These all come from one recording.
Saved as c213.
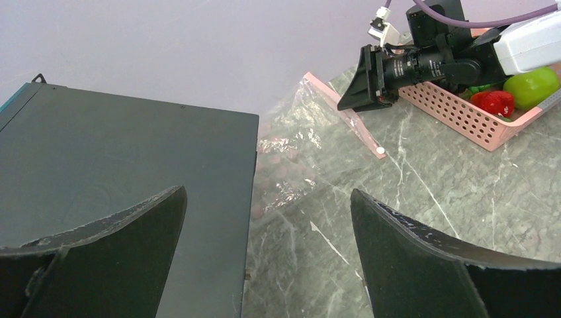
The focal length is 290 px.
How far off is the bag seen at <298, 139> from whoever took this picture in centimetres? 64.1
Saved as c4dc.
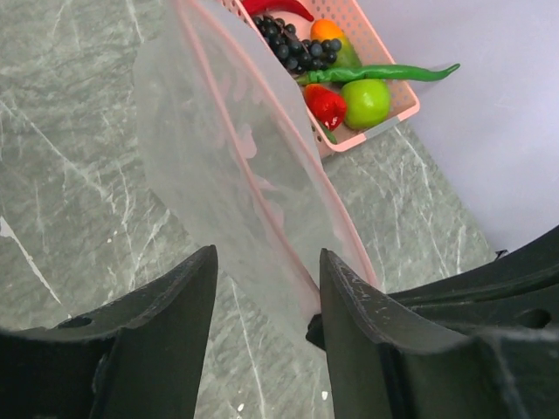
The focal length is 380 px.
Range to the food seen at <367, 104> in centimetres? 54.3
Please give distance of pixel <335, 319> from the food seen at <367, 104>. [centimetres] 48.9
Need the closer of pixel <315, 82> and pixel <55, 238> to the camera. pixel <55, 238>
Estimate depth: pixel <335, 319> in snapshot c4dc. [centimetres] 10.2
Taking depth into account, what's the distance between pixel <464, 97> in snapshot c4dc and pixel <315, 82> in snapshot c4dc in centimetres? 24.7
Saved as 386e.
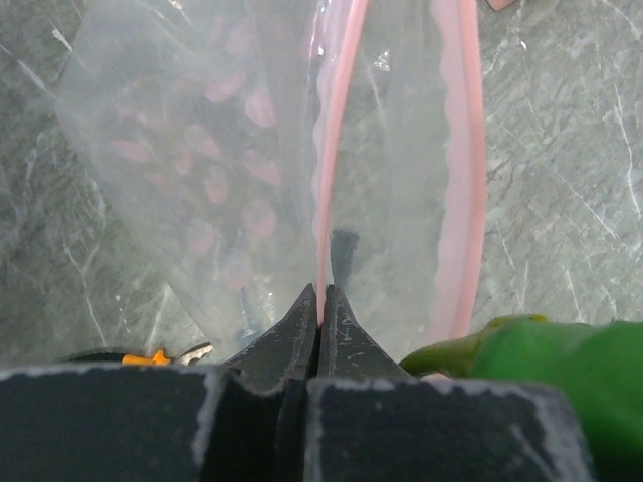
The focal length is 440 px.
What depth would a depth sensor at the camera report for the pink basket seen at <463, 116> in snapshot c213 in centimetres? 51.7
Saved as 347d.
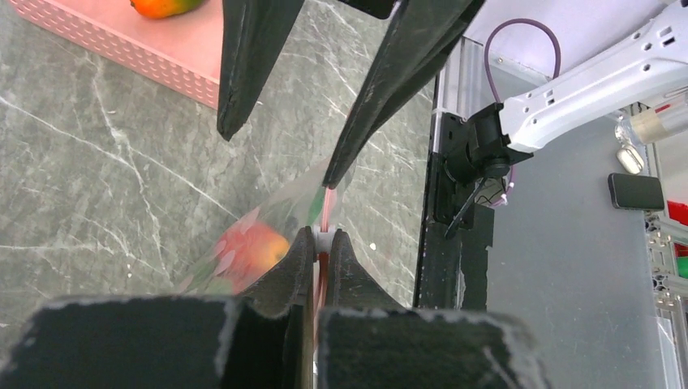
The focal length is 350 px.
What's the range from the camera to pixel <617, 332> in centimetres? 60.5
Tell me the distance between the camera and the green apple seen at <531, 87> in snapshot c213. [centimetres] 50.3
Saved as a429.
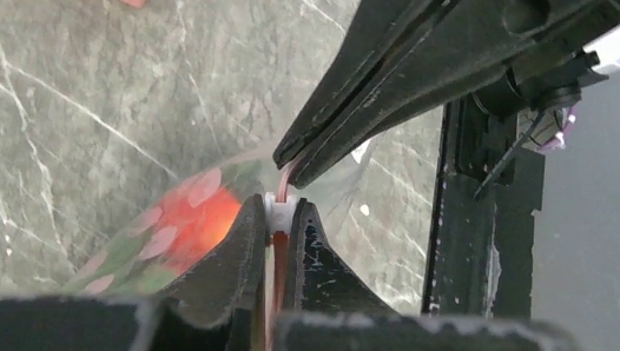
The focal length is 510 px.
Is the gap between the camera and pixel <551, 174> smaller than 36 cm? nope
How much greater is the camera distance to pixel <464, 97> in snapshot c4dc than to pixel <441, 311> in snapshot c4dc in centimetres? 46.5
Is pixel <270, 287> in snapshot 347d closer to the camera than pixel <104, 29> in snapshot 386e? yep
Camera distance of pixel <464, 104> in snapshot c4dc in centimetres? 60.8
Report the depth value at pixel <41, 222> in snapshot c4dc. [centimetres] 37.6
